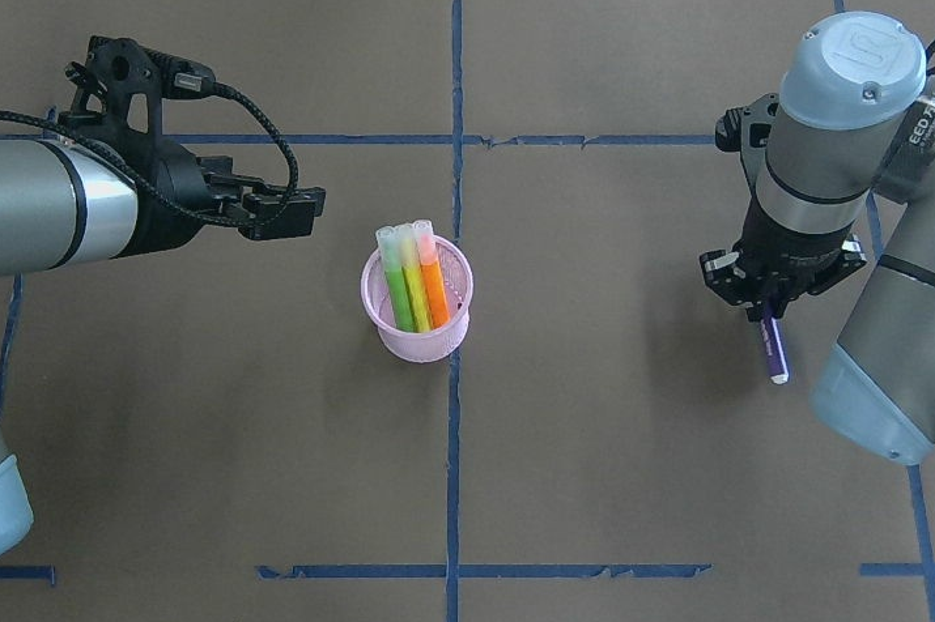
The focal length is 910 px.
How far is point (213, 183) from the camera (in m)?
0.626
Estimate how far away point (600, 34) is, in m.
0.940
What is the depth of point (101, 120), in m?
0.551
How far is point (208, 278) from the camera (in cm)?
84.9
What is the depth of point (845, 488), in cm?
78.6
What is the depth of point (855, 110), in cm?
53.7
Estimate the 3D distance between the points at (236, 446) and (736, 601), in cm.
44.0
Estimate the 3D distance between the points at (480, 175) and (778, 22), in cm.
35.3
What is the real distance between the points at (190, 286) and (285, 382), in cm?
13.0
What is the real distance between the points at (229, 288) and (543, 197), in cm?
30.7
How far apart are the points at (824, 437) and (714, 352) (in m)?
0.117
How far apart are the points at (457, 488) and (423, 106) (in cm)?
37.0
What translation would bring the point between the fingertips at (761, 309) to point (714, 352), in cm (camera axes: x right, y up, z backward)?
-4.4, -3.9, 0.5
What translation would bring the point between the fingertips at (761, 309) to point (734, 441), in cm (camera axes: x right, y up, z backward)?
-3.4, -11.3, 3.2
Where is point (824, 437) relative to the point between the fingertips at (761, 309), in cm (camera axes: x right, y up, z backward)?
4.5, -11.0, 3.1
